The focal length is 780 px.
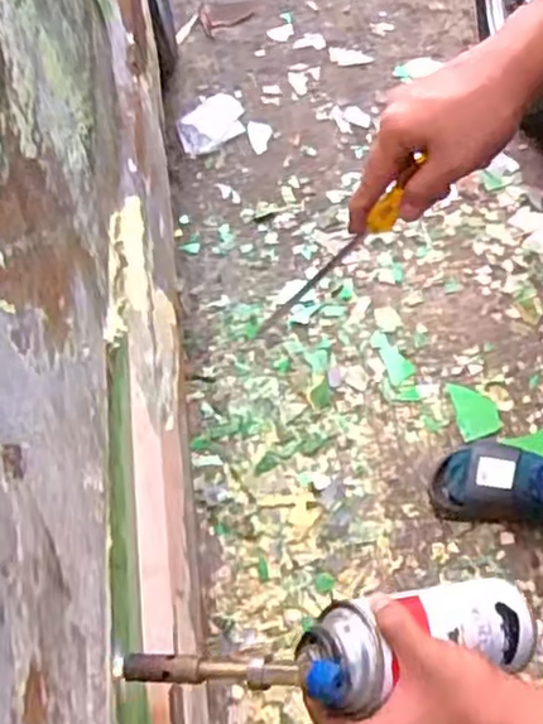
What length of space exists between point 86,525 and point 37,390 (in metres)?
0.107

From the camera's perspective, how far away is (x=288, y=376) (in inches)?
51.46

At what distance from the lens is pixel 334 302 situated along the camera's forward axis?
1.342m

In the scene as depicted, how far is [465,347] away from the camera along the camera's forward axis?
4.248 ft

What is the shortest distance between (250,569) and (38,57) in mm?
851

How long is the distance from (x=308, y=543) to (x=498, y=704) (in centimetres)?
74.1

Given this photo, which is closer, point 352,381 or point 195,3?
point 352,381

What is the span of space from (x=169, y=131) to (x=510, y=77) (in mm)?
1146

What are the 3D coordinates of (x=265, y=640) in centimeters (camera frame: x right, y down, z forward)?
(0.0, 38.0, 117.4)

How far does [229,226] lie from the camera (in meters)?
1.408

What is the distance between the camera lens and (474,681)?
1.597ft

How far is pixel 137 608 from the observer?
0.601 meters

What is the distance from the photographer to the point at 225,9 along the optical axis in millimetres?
1607

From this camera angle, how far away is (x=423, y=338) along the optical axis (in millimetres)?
1305

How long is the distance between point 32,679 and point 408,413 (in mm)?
942

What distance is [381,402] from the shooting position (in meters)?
1.281

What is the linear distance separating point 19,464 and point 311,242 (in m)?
1.024

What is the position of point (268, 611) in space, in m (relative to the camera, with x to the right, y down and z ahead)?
(0.003, 0.345, 1.188)

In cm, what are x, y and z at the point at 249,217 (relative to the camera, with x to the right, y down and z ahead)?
(-3.7, -27.2, 141.0)
